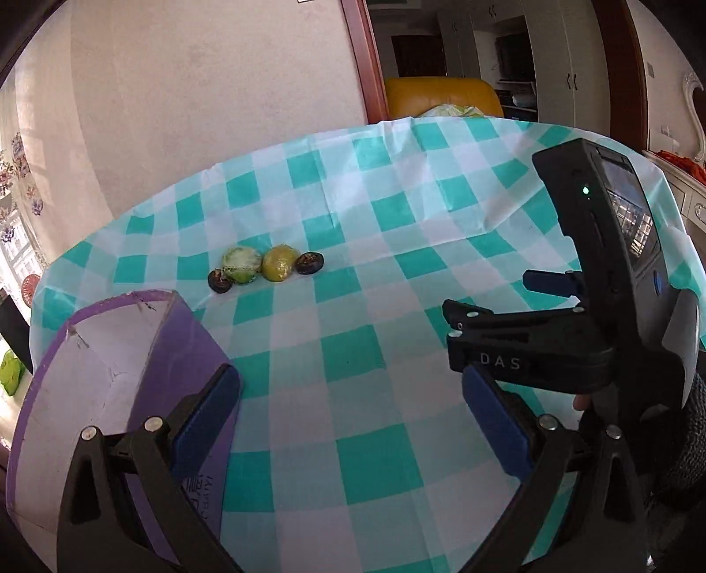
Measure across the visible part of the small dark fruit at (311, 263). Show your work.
Actual size ≈ 4.0 cm
Opposite edges: (294, 263), (323, 263)
Size in the image = 323 - 294 = 29 px
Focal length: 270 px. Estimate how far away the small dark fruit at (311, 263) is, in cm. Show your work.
Depth = focal length · actual size / size in the image = 270 · 4.0 / 29 = 37.2 cm
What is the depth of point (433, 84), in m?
1.083
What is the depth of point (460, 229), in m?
0.383
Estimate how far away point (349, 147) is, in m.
0.406
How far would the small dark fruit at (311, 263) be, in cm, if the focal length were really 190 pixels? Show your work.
Depth = focal length · actual size / size in the image = 190 · 4.0 / 29 = 26.2 cm
